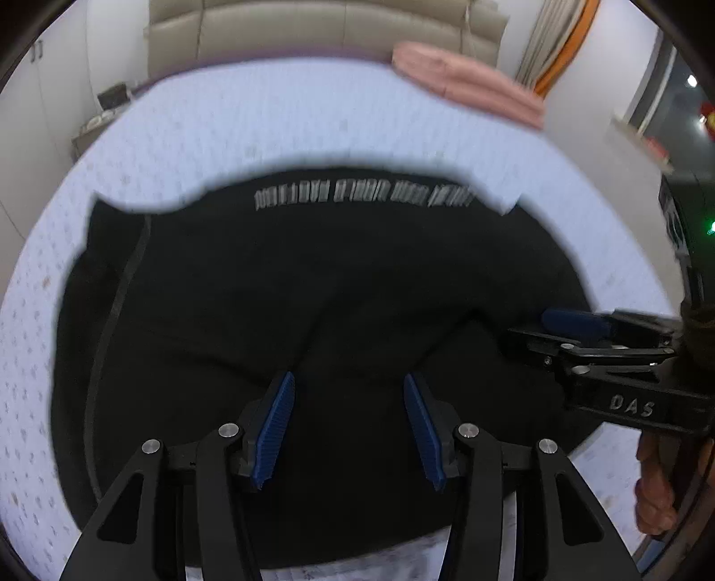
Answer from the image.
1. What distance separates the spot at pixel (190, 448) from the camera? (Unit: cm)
6.7
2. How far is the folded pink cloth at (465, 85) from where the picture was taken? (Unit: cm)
73.0
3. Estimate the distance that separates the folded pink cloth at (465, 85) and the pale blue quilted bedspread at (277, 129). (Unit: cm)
80.7
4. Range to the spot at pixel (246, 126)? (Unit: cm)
42.8
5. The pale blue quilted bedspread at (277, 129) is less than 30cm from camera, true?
Nope
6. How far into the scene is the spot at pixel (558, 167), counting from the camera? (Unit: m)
0.665
